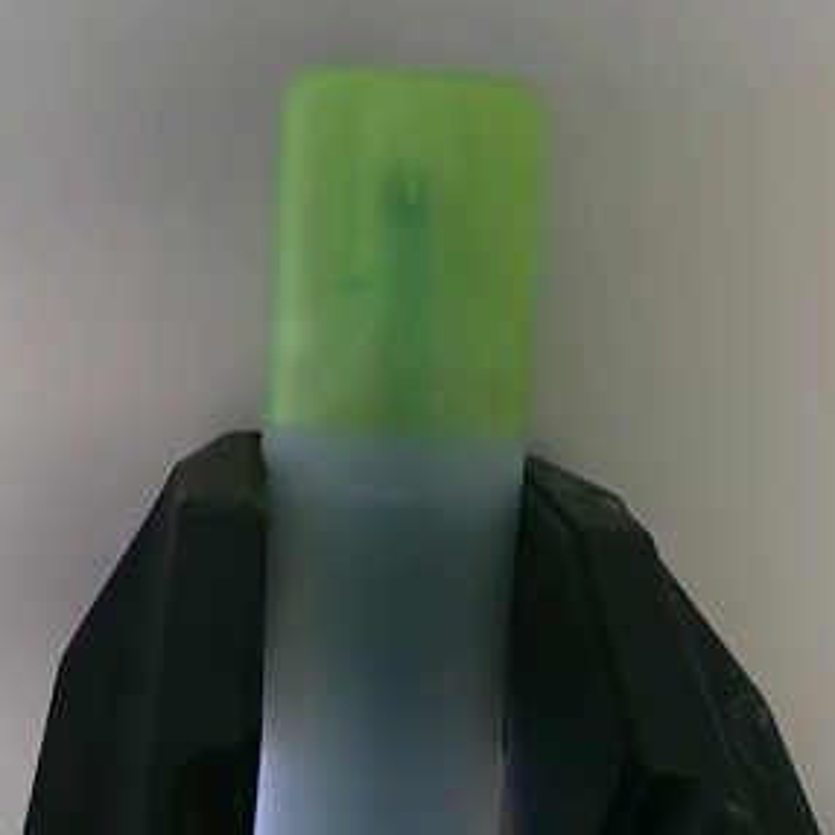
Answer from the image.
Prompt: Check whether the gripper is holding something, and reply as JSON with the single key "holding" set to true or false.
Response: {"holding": true}

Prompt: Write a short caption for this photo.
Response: Green-capped translucent object held in a gripper

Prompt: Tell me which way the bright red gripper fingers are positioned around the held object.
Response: The fingers are black, one on each side.

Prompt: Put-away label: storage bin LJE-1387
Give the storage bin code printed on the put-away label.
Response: LJE-1387

Prompt: I'm about to grab the green cap at (410, 255). How wide is it?
Response: Roughly 25 mm.

